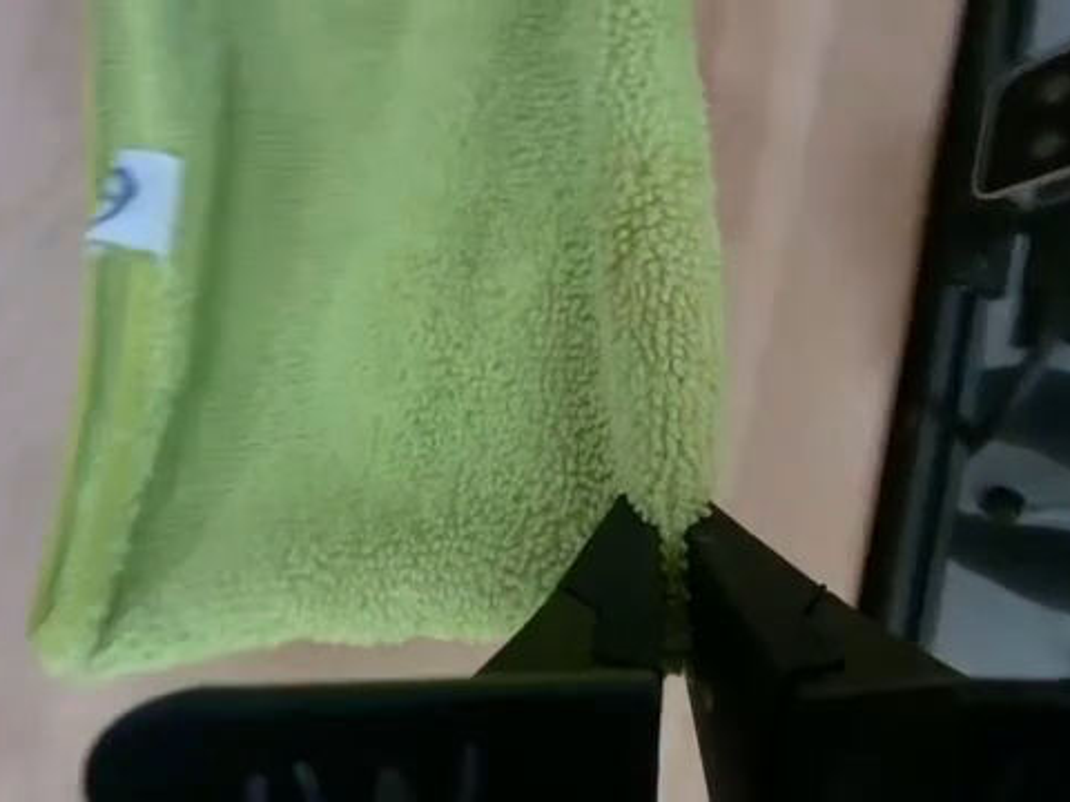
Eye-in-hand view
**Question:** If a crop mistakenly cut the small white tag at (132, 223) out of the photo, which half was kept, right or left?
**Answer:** Right.

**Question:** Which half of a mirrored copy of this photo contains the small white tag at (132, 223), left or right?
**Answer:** Right.

